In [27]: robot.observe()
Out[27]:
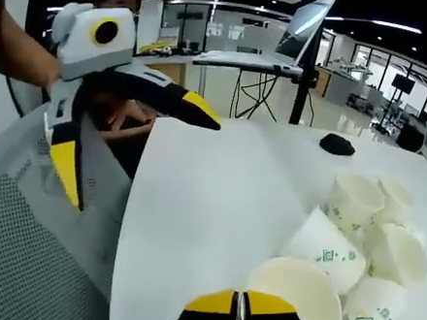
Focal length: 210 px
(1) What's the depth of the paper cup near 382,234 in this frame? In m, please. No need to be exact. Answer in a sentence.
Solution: The paper cup near 382,234 lies at roughly 0.15 metres from the camera.
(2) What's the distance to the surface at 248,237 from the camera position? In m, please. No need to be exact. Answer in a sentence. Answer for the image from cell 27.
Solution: The surface at 248,237 lies at roughly 0.23 metres from the camera.
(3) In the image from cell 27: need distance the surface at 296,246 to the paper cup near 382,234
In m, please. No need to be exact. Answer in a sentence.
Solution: The segment joining the surface at 296,246 and the paper cup near 382,234 has a length of 0.10 metres.
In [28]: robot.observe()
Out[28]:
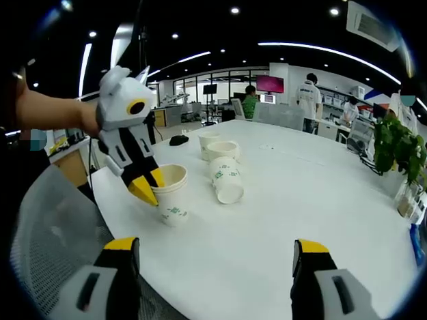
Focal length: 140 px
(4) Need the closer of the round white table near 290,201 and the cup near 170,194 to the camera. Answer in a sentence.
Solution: Comparing the round white table near 290,201 and the cup near 170,194, the smaller distance from the camera belongs to the cup.
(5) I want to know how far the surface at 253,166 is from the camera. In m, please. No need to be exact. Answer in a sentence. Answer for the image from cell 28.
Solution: Measured from the camera, the surface at 253,166 is 0.44 metres away.
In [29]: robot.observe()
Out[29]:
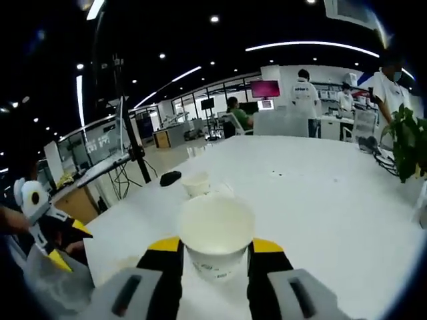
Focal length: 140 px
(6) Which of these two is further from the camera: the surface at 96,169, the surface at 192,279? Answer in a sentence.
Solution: When the surface at 96,169 and the surface at 192,279 are compared by camera distance, the farther is the surface at 96,169.
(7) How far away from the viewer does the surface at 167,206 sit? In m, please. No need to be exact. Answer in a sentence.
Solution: The camera is separated from the surface at 167,206 by 0.40 metres.
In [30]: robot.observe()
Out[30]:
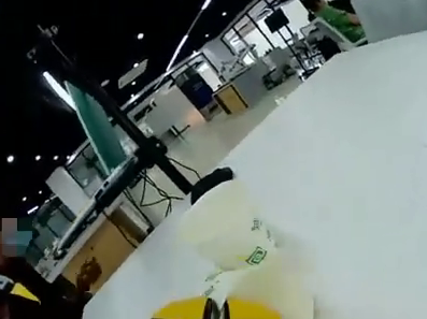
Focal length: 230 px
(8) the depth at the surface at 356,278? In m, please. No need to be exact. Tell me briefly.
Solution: The camera depth at the surface at 356,278 is 0.13 metres.
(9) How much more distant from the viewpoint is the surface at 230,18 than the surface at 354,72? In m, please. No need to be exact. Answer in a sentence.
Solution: Subtracting the depth of the surface at 354,72 from that of the surface at 230,18 gives 4.76 metres.
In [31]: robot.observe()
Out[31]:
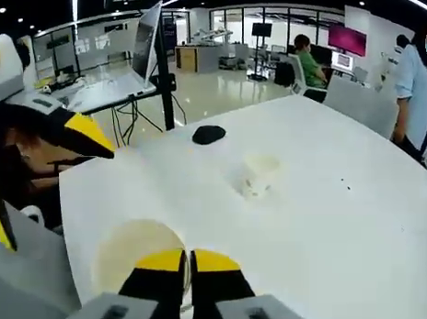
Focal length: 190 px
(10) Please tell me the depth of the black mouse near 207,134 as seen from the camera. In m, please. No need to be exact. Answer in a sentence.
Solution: The black mouse near 207,134 has a depth from the camera of 0.55 metres.
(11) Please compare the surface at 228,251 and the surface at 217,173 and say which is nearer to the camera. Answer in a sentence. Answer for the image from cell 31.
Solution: Between the surface at 228,251 and the surface at 217,173, the one that comes first in depth is the surface at 228,251.
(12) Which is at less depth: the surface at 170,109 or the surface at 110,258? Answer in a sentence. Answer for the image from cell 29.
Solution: Between the surface at 170,109 and the surface at 110,258, the one more in the foreground is the surface at 110,258.
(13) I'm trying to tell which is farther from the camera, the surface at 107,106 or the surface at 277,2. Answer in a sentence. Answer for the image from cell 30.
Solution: Of the surface at 107,106 and the surface at 277,2, the more remote from the camera is the surface at 277,2.
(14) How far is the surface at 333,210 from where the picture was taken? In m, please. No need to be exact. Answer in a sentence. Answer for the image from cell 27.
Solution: The distance between the lens and the surface at 333,210 is 0.21 metres.
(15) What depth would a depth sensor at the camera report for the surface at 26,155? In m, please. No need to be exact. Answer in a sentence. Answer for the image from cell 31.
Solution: Along the camera's viewing axis, the surface at 26,155 is 0.64 metres out.
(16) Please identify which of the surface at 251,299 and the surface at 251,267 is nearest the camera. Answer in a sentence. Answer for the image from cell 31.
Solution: The nearer to the camera, of the surface at 251,299 and the surface at 251,267, is the surface at 251,299.
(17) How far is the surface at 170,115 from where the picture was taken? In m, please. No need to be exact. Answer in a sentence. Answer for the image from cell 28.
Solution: The surface at 170,115 appears at a camera distance of 4.67 metres.
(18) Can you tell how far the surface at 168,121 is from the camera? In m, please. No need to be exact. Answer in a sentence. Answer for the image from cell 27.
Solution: Relative to the camera, the surface at 168,121 sits at a depth of 0.47 metres.
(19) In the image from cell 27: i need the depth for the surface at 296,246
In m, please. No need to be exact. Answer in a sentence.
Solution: The range from the camera to the surface at 296,246 is 0.17 metres.
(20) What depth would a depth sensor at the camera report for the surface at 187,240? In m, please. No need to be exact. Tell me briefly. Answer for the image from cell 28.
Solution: The surface at 187,240 is at a depth of 0.20 metres.
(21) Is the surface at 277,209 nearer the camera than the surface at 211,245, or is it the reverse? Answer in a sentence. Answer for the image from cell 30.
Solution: In the comparison between the surface at 277,209 and the surface at 211,245, the closer to the camera is the surface at 211,245.
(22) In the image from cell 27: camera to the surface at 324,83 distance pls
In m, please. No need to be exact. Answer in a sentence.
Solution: The distance from the camera to the surface at 324,83 is 3.93 metres.
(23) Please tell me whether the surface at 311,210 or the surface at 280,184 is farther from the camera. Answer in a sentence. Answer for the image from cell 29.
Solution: Looking at the surface at 311,210 and the surface at 280,184, the one further back is the surface at 280,184.
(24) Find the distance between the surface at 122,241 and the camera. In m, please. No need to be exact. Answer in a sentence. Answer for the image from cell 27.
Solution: Looking through the camera, the surface at 122,241 is about 0.21 metres away.
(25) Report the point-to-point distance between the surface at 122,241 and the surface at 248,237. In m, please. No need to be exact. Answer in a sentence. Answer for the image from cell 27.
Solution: Taking depth into account, the surface at 122,241 and the surface at 248,237 are 0.15 metres apart.
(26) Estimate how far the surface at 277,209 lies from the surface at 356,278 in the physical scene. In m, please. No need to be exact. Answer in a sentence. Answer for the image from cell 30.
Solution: From the surface at 356,278 to the surface at 277,209 it is 0.15 metres.
